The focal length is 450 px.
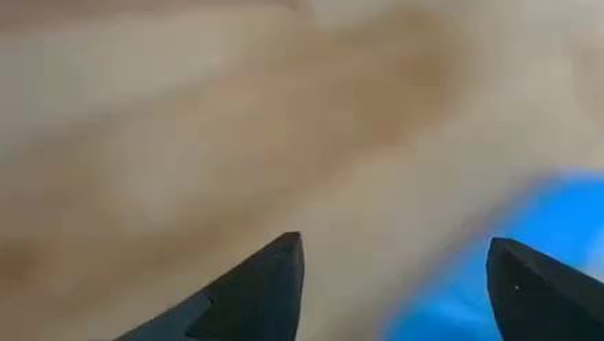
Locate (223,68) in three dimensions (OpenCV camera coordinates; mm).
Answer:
(-23, -30, 134)

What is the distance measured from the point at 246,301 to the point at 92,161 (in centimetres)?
7.5

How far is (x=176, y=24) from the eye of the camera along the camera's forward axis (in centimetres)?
12.9

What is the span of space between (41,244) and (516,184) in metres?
0.17

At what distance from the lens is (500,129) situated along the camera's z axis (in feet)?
0.57

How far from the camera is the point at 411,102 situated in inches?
6.15

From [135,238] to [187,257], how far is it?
15 mm

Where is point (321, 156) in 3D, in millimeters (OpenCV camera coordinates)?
(7, -5, 147)

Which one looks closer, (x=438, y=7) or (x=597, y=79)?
(x=438, y=7)

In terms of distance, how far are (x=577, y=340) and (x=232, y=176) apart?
100 mm

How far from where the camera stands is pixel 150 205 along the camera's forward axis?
0.429ft

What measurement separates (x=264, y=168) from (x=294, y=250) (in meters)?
0.05

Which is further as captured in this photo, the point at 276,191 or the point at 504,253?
the point at 276,191

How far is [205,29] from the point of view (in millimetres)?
132

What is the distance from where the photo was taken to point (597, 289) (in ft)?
0.23

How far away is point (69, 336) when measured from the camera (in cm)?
12.6

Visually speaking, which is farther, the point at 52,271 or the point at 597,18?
the point at 597,18

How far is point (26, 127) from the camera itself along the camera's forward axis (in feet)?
0.39

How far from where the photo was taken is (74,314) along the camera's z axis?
0.13 meters

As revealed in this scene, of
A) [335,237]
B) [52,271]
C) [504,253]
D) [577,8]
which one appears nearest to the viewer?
[504,253]

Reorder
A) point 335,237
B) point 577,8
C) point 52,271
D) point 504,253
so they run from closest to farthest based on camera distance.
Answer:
point 504,253 → point 52,271 → point 335,237 → point 577,8

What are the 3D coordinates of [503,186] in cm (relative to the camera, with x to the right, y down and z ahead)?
(8.3, 0.7, 17.5)
